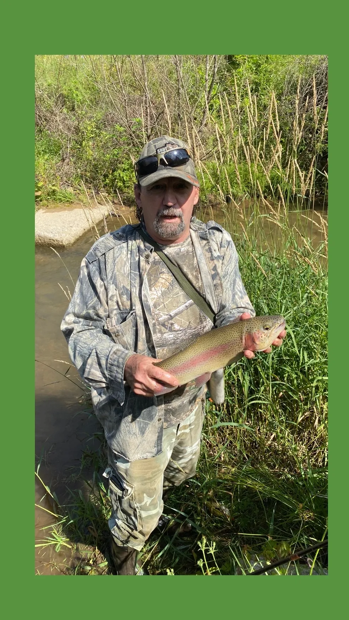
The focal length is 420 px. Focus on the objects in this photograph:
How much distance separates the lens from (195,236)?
2.77m

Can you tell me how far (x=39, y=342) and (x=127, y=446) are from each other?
4.05 meters

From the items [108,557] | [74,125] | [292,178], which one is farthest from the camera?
[74,125]

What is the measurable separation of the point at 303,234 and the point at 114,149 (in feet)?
26.7

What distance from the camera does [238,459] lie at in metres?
3.50

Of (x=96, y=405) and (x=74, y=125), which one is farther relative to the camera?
(x=74, y=125)

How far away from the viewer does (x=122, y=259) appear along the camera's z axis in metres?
2.60

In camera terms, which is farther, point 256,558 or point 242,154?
point 242,154

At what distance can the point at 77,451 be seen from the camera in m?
4.44

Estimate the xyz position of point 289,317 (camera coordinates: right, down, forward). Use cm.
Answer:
(97, 6, 357)

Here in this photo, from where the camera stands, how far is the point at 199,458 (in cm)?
357

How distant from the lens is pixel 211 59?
848cm

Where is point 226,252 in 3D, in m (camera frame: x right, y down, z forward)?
(0.34, -0.38, 2.80)

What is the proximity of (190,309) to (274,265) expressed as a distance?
5.10 feet

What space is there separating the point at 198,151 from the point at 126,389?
2.64 metres

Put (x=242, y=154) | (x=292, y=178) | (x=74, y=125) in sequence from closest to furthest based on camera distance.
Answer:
(x=292, y=178)
(x=242, y=154)
(x=74, y=125)

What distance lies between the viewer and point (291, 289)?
3811 mm

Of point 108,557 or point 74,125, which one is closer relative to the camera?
point 108,557

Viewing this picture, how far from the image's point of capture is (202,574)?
300cm

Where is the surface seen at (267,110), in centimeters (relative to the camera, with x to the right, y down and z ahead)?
(95, -204, 430)

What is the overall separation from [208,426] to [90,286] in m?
1.84

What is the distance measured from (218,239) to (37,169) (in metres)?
9.34

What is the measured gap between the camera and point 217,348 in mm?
2275
